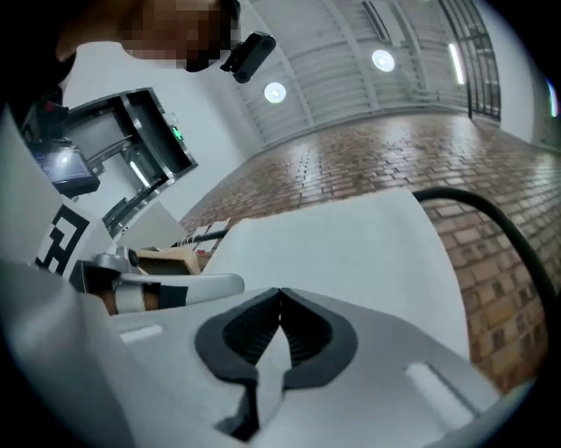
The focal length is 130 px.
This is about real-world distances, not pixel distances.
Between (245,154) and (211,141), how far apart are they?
3.839ft

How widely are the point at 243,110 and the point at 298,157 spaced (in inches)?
134.58

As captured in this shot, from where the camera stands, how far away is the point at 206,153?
7.768 feet

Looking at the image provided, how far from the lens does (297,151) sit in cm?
166.2

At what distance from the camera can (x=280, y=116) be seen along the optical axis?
128.86 inches

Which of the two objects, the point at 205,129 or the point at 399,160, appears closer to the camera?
the point at 399,160

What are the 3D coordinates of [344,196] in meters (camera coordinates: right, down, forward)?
(0.288, -0.120, 0.575)

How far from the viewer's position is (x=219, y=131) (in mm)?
2769

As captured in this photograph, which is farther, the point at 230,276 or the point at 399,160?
the point at 399,160

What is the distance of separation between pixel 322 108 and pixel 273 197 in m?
3.884

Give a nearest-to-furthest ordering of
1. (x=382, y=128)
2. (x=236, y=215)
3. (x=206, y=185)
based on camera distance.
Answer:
(x=236, y=215), (x=382, y=128), (x=206, y=185)

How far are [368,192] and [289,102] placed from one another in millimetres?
4055

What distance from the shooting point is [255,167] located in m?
1.999

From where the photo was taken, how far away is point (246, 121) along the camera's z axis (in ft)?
10.896

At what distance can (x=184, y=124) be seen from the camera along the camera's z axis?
1920 mm

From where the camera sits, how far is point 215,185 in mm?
2463

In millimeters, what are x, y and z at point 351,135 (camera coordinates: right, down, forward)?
(887, -1119, 1406)

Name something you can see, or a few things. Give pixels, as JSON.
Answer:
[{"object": "rail", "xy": [491, 214]}]
